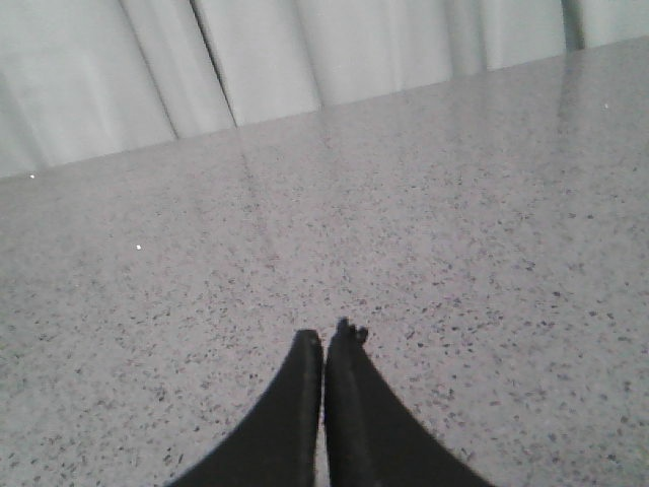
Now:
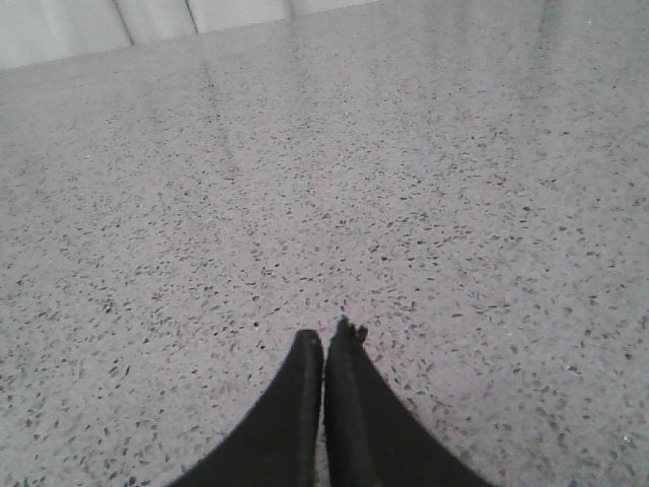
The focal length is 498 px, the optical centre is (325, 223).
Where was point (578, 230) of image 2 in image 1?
[608, 315]
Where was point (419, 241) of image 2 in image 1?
[453, 327]
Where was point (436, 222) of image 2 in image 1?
[469, 308]
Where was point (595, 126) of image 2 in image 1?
[618, 209]
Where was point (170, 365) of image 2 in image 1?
hidden
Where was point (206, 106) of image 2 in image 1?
[246, 196]
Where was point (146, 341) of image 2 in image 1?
[197, 430]
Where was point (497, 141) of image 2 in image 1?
[523, 226]
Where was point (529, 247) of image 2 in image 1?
[562, 332]
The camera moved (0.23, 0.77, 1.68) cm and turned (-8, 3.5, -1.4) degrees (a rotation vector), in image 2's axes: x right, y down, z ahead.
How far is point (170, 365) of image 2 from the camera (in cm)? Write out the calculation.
Same point in image 1: hidden, so can't triangulate
Depth by eye ~ 17.5 cm
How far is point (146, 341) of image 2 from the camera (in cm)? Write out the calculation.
Same point in image 1: (197, 430)
Lens distortion: small
Without the rotation = (197, 430) rotated by (8, -3.5, 1.4) degrees = (167, 352)
Parallax in x = 167 - 146 = 21 px
Pixels from centre = 167 - 325 = -158 px
Depth = (focal length * move right - pixels from centre * move ahead) / parallax = (498 * 0.23 - (-158) * 1.68) / 21 = (114.54 - (-265.44)) / 21 = 379.98 / 21 = 18.1 cm
